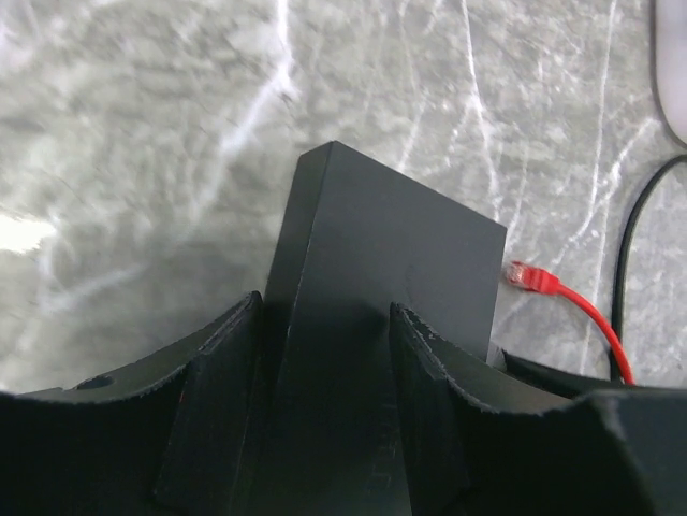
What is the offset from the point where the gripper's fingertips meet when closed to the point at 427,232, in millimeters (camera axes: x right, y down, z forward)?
(39, -29, 16)

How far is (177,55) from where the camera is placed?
0.140 metres

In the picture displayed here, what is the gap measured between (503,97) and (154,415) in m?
0.237

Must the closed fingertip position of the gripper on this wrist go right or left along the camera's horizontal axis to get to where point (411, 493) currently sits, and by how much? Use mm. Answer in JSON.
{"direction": "right", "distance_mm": 23}

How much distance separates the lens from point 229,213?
5.88 inches

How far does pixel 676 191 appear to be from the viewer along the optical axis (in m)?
0.362

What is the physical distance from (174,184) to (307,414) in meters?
0.087

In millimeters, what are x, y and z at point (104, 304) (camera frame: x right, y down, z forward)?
(-73, 13, 128)

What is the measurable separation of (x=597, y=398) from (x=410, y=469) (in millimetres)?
83

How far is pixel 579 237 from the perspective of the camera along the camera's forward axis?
10.78 inches

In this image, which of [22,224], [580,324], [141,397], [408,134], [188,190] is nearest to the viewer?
[141,397]

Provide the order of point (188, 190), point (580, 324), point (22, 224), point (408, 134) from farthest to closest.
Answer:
1. point (580, 324)
2. point (408, 134)
3. point (188, 190)
4. point (22, 224)

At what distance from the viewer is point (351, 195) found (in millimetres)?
146

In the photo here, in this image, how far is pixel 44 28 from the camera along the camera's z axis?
12.1 cm

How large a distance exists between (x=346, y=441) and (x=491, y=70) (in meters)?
0.203

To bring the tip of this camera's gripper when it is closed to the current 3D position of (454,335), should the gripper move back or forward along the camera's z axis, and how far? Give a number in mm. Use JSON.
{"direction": "forward", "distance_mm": 24}

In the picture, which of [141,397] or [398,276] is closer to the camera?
[141,397]

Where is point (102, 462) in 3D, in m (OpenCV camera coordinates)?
(-0.032, 0.027, 0.055)

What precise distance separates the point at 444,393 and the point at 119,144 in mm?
121

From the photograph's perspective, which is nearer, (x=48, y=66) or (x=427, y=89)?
(x=48, y=66)

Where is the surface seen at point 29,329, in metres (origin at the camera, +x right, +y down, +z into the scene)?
(-0.089, 0.019, 0.118)

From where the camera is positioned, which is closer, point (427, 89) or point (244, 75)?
point (244, 75)

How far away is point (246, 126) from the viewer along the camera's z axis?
0.503 feet

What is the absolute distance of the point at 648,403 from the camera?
0.033 meters

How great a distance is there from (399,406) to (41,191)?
0.122 metres

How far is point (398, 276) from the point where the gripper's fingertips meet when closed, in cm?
3.0

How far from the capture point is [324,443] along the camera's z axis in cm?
13.9
